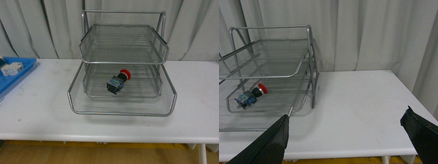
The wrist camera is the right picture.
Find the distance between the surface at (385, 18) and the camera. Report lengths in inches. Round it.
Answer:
Around 23 in
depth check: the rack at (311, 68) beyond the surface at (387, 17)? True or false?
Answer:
False
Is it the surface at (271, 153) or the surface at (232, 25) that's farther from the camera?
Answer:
The surface at (232, 25)
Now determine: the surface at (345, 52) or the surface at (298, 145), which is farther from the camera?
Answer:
The surface at (345, 52)
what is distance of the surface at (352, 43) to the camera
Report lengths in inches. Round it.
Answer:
Around 26 in
